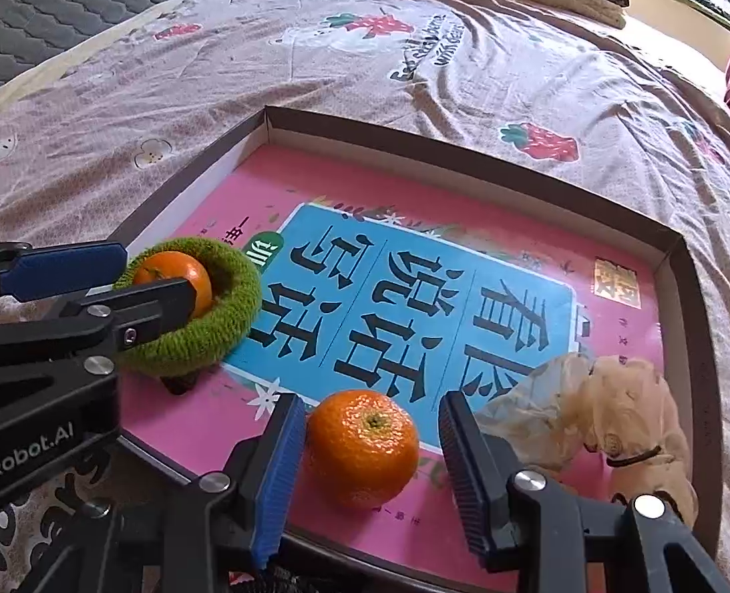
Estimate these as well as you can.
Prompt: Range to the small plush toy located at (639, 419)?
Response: Approx. 4.3 inches

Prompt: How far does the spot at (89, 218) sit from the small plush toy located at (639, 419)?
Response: Approx. 12.1 inches

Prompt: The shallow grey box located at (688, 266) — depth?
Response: Approx. 7.5 inches

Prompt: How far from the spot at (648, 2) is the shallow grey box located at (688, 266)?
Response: Approx. 105.6 inches

